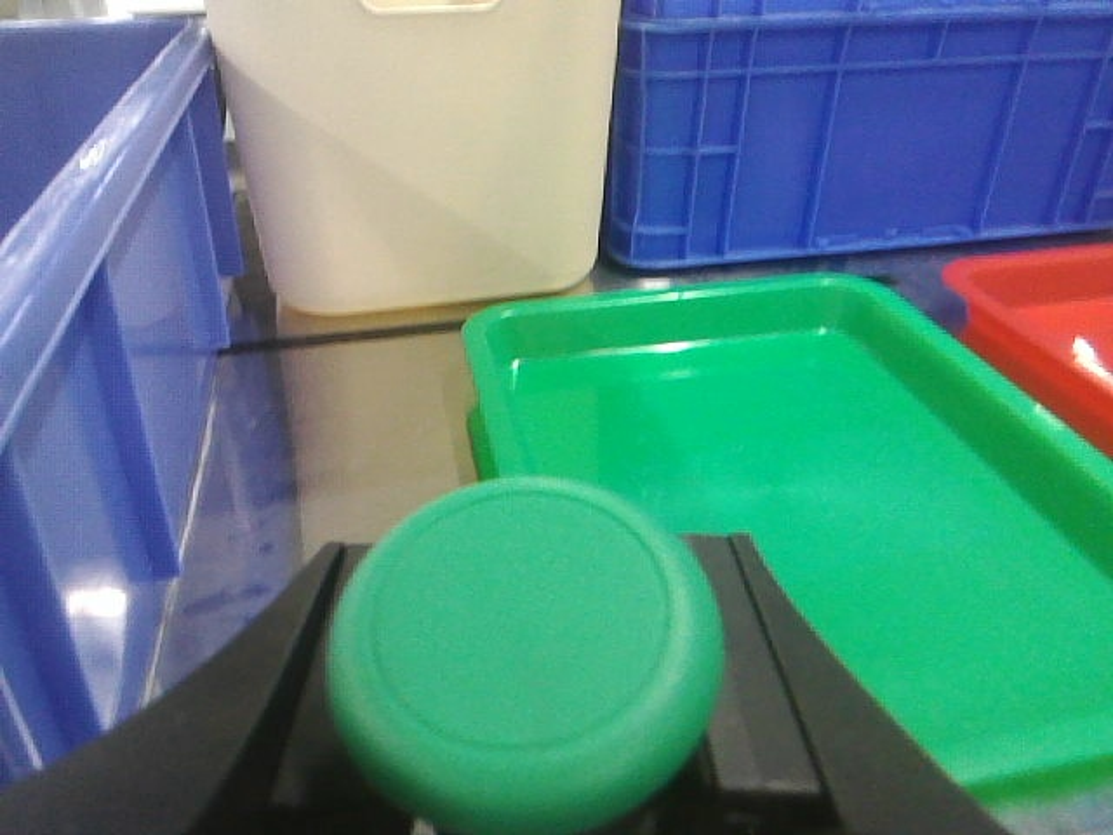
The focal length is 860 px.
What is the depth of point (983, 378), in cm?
42.6
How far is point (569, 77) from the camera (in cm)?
50.0
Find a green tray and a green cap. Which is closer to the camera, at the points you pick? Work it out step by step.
Green tray: pixel (929, 517), depth ≈ 38.1 cm
Green cap: pixel (527, 644), depth ≈ 7.6 cm
Compare the depths: 7.6 < 38.1
Answer: green cap
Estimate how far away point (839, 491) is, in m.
0.40
